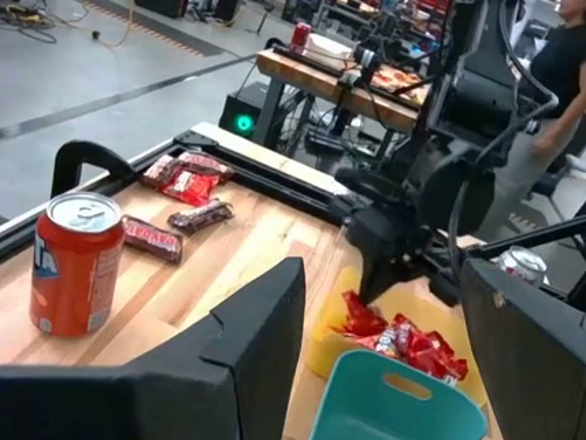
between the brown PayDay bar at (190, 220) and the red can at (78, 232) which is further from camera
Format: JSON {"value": "brown PayDay bar"}
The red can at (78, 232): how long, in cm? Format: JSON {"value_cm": 12.7}
